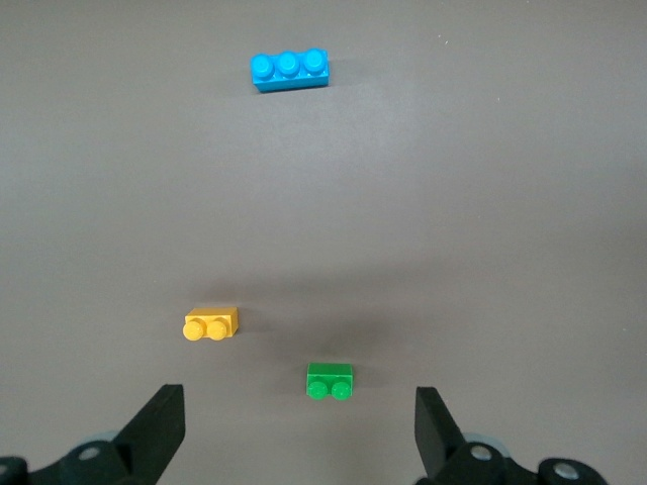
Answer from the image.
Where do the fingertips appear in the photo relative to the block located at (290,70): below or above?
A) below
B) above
A
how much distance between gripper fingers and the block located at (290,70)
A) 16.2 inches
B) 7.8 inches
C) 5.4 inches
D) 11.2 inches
A
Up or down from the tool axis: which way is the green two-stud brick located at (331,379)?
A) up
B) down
B
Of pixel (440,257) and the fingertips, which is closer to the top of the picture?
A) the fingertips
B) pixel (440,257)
B
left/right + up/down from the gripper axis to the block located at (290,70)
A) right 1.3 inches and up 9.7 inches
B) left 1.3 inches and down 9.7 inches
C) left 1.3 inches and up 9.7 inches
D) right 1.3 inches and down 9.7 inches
C
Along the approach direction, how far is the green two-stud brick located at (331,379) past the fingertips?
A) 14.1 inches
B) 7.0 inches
A
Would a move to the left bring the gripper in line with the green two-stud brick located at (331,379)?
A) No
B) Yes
A
